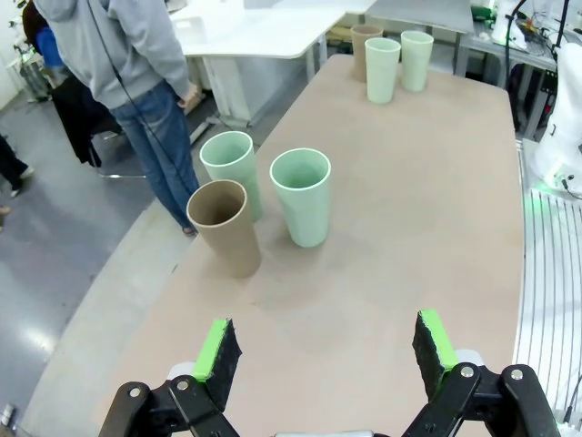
Distance of the point at <142, 140> from camera < 0.8 m?
=> No.
Need depth of the point at <66, 308> from the camera. (in metres) Leave out the unit.
=> 1.60
the point at <133, 251> further than 4 m from cam
=> No.
Is it the case that the point at <85, 277> is closer to the camera than the point at <49, 158>?
=> Yes.
Camera-to-point at <17, 196> range, in metres? Leave out the unit.
=> 2.38
